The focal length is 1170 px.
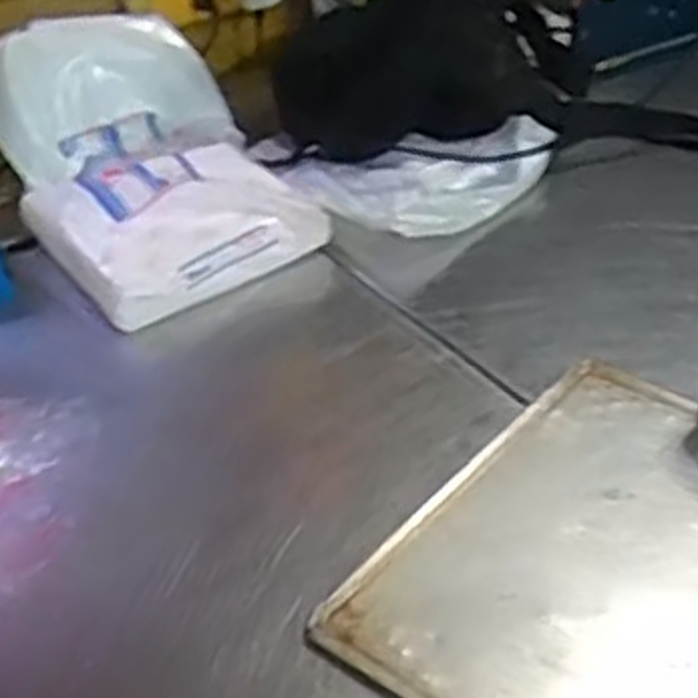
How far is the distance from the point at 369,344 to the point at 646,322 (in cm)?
22.5

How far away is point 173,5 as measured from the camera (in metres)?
1.261

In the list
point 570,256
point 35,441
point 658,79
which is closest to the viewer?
point 35,441

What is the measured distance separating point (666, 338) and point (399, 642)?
376mm

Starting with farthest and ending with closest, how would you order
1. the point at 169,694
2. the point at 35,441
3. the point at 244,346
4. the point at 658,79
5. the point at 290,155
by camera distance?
the point at 658,79 → the point at 290,155 → the point at 244,346 → the point at 35,441 → the point at 169,694

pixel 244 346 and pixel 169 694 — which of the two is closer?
pixel 169 694

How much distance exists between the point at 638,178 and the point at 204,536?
23.15 inches

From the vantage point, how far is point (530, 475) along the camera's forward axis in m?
0.807

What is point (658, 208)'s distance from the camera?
107.1cm

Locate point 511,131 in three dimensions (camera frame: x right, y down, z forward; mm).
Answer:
(153, -203, 1111)

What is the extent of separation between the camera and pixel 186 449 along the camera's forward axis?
800 millimetres

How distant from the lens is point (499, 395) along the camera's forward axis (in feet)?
2.854

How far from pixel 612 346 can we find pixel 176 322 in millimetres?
345

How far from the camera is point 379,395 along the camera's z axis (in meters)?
0.882

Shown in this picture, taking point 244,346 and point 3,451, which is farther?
point 244,346

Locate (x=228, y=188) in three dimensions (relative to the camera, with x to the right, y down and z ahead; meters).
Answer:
(-0.103, -0.137, 1.015)

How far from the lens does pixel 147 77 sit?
1.119 meters

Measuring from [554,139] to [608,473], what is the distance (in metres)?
0.411

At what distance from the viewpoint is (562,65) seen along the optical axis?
1359 mm

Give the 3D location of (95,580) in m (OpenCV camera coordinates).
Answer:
(-0.161, 0.146, 0.737)

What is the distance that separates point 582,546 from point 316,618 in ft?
0.601

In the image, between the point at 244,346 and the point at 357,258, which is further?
the point at 357,258

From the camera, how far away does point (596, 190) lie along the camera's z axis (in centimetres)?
109.1
